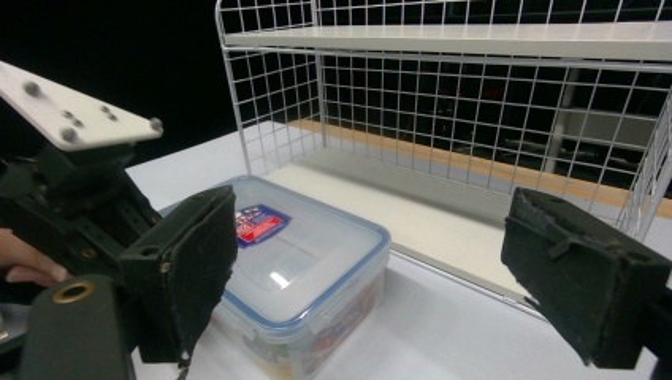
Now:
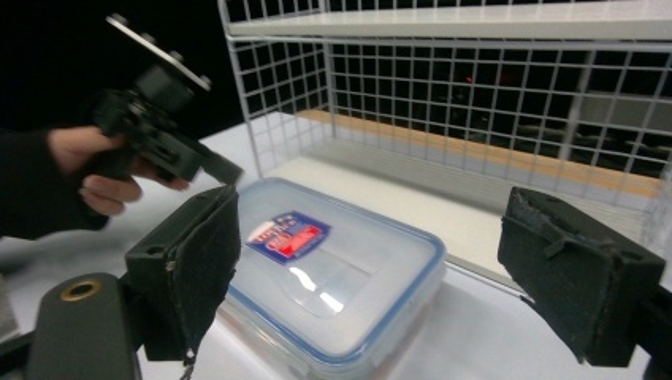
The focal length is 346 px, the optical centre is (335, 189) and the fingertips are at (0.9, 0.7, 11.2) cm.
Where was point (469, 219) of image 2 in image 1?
[451, 225]
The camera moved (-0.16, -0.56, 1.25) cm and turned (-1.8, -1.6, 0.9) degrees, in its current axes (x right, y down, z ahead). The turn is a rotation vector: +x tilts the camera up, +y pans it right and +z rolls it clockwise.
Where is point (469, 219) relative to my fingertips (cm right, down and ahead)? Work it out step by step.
In image 1: (451, 225)
Lens distortion: small
Corrected for the turn = (451, 225) rotated by (1.8, 1.6, -0.9) degrees = (462, 212)
Disparity in x = 462 - 469 = -7 px, too small to triangulate
Depth: about 34.9 cm
Right of the camera = (x - centre x) * depth / focal length = (469 - 335) * 34.9 / 346 = 13.5 cm
Down from the camera = (y - centre y) * depth / focal length = (219 - 189) * 34.9 / 346 = 3.0 cm
Offset = (right, down, depth) - fingertips = (13.5, 3.0, 34.9) - (0.9, 0.7, 11.2) = (12.6, 2.3, 23.7) cm
If I closed now, would that point be between the fingertips? no
